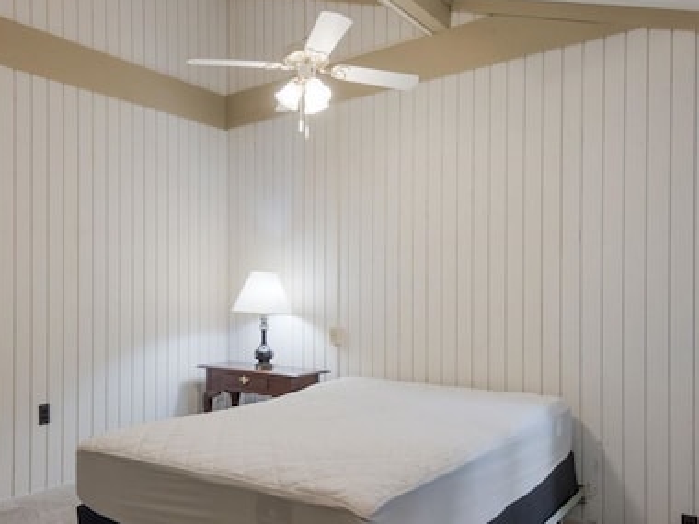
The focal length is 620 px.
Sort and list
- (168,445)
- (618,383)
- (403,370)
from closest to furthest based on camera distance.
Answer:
1. (168,445)
2. (618,383)
3. (403,370)

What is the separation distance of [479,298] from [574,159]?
2.82 ft

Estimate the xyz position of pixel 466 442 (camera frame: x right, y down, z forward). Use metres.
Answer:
(0.41, 0.63, 2.16)

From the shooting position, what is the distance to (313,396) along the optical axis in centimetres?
308

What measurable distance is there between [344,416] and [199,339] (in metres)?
2.11

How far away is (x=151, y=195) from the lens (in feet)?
13.5

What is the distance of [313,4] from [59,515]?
349cm

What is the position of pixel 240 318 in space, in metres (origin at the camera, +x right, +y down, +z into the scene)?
(-0.83, 0.43, 4.60)

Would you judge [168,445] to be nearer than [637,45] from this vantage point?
Yes

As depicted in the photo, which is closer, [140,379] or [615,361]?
[615,361]

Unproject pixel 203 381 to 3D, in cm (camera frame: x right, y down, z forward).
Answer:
(-108, 88, 445)

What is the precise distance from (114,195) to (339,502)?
113 inches

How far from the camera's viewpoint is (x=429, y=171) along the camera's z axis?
366 centimetres

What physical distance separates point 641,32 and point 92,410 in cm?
359

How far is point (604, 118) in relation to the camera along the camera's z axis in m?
3.10

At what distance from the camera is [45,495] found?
3.29 metres

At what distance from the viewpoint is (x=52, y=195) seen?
351cm

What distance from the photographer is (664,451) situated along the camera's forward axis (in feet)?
9.41

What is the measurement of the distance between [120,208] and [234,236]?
0.96 metres

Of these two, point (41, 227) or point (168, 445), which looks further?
point (41, 227)

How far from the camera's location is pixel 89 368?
3667 mm

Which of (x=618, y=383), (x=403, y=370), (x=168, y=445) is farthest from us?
(x=403, y=370)

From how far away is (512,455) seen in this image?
7.60ft
